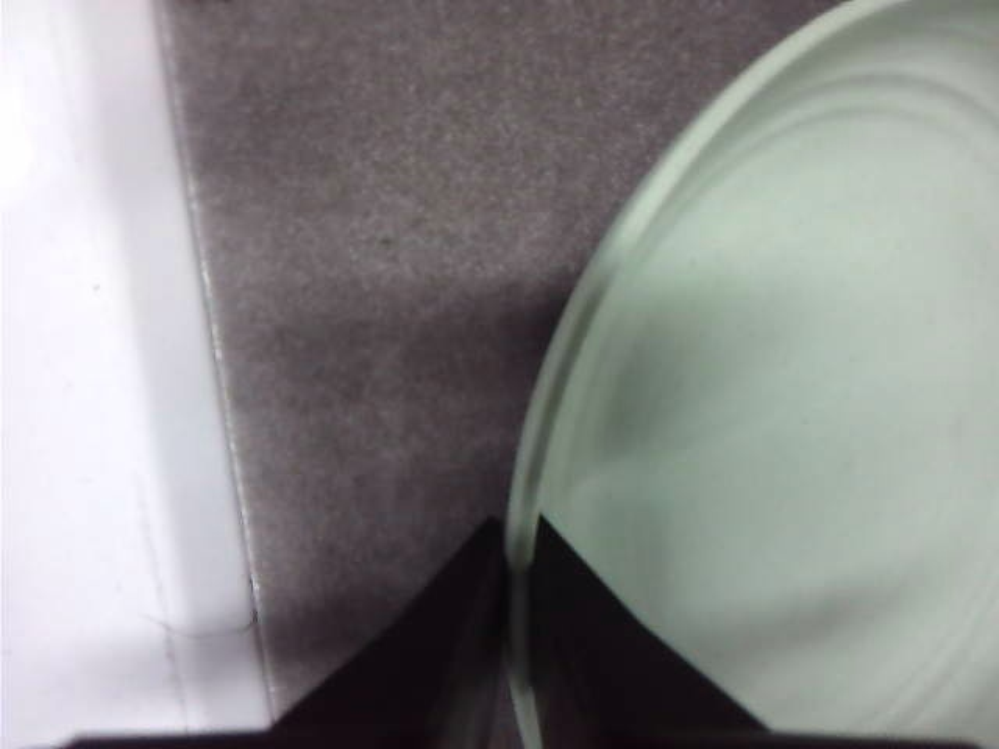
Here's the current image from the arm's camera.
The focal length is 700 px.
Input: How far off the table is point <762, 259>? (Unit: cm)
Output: around 4 centimeters
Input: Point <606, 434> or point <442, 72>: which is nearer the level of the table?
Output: point <442, 72>
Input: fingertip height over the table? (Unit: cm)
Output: around 5 centimeters
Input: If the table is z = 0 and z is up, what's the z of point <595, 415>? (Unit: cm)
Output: around 4 centimeters
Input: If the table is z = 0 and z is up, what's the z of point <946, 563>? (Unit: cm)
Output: around 4 centimeters
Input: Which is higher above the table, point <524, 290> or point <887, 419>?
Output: point <887, 419>
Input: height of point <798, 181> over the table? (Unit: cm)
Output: around 5 centimeters
